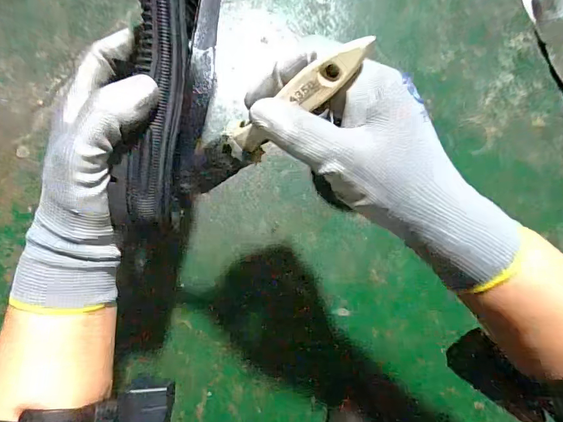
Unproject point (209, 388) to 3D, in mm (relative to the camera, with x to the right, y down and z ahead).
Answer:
(-84, 208, 456)

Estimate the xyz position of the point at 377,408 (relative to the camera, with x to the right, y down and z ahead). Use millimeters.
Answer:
(108, 224, 455)

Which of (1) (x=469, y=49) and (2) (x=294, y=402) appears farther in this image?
(1) (x=469, y=49)

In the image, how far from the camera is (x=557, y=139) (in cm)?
55.7

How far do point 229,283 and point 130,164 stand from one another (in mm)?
274

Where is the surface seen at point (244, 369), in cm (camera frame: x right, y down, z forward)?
(-4.4, 18.8, 46.8)

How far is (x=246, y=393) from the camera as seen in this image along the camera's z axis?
1.533ft

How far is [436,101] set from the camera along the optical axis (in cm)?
53.2

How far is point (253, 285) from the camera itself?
0.475 m

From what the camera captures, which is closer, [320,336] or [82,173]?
[82,173]

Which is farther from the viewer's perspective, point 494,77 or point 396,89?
point 494,77

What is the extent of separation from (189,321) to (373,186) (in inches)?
13.04

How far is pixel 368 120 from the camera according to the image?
0.667ft

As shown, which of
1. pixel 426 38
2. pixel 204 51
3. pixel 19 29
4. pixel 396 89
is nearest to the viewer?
pixel 396 89

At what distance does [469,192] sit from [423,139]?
4.3 cm

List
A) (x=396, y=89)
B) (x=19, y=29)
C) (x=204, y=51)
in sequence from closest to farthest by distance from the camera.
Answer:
(x=396, y=89) < (x=204, y=51) < (x=19, y=29)

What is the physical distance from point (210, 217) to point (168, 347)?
0.157 metres

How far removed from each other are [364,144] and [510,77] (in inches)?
17.74

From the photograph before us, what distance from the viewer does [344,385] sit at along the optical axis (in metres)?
0.474

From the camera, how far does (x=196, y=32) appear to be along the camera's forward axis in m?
0.288

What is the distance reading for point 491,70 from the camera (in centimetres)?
53.4

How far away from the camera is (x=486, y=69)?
53.3cm

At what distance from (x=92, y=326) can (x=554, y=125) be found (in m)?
0.607
